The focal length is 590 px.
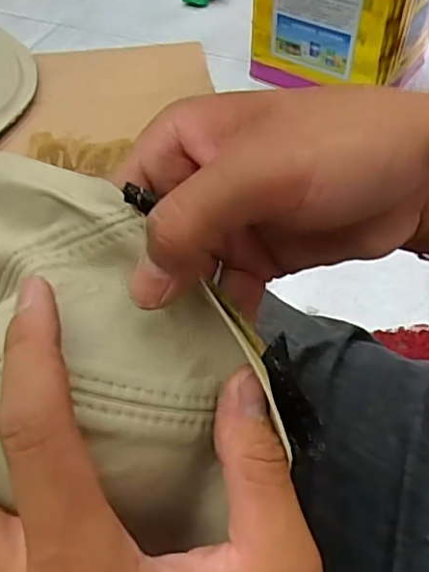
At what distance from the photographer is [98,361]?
0.194m

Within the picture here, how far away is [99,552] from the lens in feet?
0.533

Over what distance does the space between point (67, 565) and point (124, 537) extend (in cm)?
1.9

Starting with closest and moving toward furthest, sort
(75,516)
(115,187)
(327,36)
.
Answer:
1. (75,516)
2. (115,187)
3. (327,36)

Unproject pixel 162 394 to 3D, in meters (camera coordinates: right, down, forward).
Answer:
(-0.017, 0.036, 0.199)

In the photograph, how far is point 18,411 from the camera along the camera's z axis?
0.163 meters

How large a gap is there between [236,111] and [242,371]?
8.8cm

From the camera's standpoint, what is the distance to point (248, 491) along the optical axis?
0.187 meters

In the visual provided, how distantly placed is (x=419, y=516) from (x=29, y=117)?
0.771 metres

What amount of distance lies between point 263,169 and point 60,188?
9.1cm

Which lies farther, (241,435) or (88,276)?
(88,276)

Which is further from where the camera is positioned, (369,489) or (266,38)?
(266,38)

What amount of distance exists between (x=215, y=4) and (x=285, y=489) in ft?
3.626

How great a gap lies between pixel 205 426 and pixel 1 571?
77 millimetres

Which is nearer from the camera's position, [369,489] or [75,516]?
[75,516]

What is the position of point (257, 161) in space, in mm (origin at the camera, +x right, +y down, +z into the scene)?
(13, -37, 172)

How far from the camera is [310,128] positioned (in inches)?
7.11

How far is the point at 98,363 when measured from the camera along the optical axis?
0.194 metres

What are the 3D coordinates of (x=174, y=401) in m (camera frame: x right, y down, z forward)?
(-0.014, 0.039, 0.201)

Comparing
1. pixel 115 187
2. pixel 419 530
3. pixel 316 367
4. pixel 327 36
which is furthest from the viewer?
pixel 327 36

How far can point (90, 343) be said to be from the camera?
0.649ft

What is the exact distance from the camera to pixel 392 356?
0.415 m

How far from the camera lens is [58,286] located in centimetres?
21.0
